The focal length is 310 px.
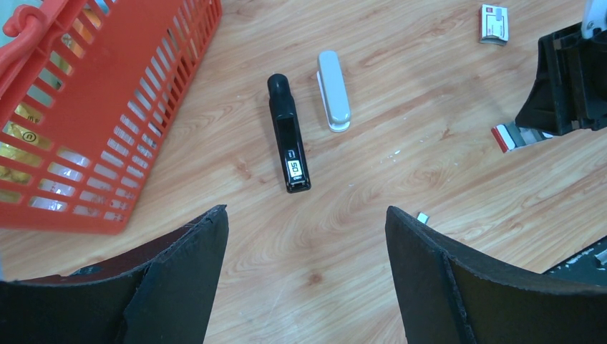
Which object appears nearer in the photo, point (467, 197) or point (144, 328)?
point (144, 328)

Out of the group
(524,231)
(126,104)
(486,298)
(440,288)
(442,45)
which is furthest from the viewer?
(442,45)

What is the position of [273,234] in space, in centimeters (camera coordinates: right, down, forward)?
(-4.5, 7.5, 38.8)

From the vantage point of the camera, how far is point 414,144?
1.389 ft

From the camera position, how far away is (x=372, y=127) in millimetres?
434

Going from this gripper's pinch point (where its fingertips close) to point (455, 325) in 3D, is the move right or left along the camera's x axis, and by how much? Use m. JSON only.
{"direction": "right", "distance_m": 0.039}

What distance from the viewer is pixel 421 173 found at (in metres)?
0.409

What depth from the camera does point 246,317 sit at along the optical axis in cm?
35.6

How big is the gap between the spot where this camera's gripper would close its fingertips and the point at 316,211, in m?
0.249

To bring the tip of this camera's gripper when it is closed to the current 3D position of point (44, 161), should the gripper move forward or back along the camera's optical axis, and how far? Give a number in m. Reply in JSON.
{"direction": "forward", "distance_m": 0.097}

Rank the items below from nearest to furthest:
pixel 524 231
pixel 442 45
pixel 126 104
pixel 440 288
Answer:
pixel 440 288
pixel 126 104
pixel 524 231
pixel 442 45

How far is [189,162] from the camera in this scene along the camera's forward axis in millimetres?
425

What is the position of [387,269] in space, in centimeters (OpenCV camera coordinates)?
(9.4, 11.3, 37.0)

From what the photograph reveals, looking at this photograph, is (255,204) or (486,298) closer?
(486,298)

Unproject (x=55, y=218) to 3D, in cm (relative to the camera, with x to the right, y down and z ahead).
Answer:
(-22.8, 4.0, 27.5)

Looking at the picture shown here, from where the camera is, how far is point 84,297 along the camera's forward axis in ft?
0.174

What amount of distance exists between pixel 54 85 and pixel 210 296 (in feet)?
0.758

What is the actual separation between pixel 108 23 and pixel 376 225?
348 millimetres

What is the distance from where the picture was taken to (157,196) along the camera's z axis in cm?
41.0

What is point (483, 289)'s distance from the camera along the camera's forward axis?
66 mm

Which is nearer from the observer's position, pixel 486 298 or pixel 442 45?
pixel 486 298

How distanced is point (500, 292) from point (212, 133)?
0.424 m

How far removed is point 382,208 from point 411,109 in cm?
15.4

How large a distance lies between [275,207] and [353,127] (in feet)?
0.511

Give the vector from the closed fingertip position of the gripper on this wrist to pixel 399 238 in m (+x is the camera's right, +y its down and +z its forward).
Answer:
(0.038, 0.008, -0.025)

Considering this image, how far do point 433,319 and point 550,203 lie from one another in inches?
15.85

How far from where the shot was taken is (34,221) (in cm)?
25.5
